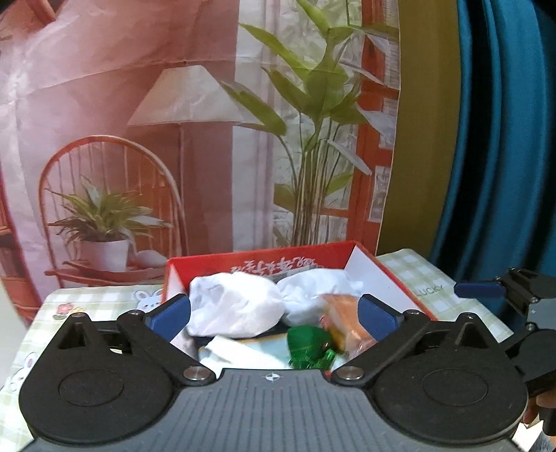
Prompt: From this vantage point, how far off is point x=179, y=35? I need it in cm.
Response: The camera is separated from point x=179, y=35 by 44.0 cm.

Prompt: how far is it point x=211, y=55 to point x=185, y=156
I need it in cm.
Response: A string stretched from point x=211, y=55 to point x=185, y=156 would measure 24.2 cm.

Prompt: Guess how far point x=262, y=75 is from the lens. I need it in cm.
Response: Looking through the camera, point x=262, y=75 is about 49.5 cm away.

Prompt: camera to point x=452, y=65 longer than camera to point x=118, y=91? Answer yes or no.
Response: Yes

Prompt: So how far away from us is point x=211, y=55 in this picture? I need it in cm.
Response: The distance from the camera to point x=211, y=55 is 47.0 cm.

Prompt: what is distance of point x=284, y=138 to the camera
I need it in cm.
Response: In this image, the depth of point x=284, y=138 is roughly 55.7 cm.

